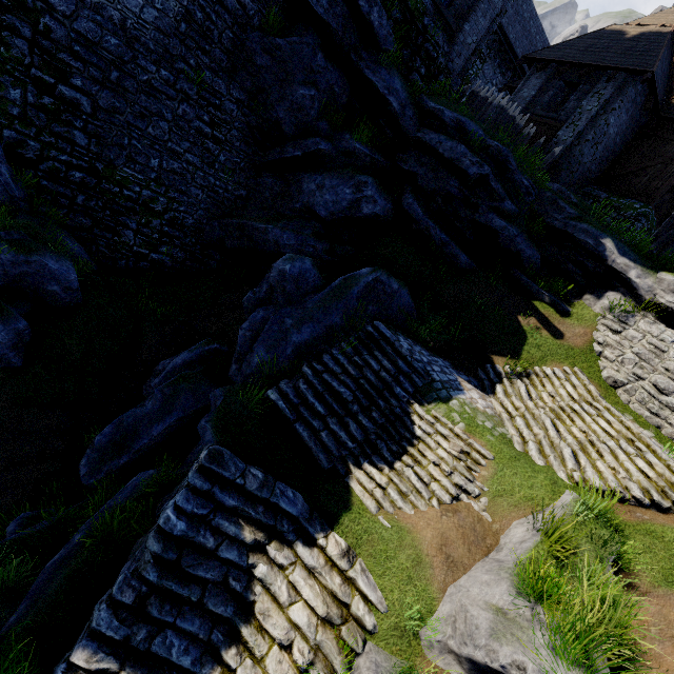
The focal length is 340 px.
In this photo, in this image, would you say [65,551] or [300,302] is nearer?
[65,551]

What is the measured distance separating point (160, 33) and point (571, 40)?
2098 centimetres

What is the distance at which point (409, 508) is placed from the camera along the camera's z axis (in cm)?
667

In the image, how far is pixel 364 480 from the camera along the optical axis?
7070 mm

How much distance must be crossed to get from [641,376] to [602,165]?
1297cm

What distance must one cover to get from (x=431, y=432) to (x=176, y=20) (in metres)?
13.8

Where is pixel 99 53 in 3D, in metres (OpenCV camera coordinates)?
(-6.65, -7.95, 9.44)

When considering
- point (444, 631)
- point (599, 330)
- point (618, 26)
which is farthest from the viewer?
point (618, 26)

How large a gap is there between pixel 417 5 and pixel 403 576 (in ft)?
55.3

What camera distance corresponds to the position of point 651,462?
7824 mm

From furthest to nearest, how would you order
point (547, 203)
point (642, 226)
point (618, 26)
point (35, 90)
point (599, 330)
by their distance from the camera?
point (618, 26) → point (642, 226) → point (547, 203) → point (599, 330) → point (35, 90)

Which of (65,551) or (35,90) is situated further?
(35,90)

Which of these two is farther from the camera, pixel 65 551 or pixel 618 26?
pixel 618 26

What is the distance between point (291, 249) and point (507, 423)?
29.2 feet

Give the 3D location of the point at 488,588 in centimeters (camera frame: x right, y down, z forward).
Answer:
(240, 399, 536)

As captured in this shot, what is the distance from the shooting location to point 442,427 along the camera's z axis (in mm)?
8203

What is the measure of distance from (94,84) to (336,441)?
12119mm

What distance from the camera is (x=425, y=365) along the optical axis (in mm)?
9547

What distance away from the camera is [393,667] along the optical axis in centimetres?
479

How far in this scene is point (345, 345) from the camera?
901cm

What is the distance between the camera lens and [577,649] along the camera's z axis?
163 inches

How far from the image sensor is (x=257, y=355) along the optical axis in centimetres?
850

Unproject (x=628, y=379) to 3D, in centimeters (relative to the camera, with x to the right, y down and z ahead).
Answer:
(970, 142, 1123)
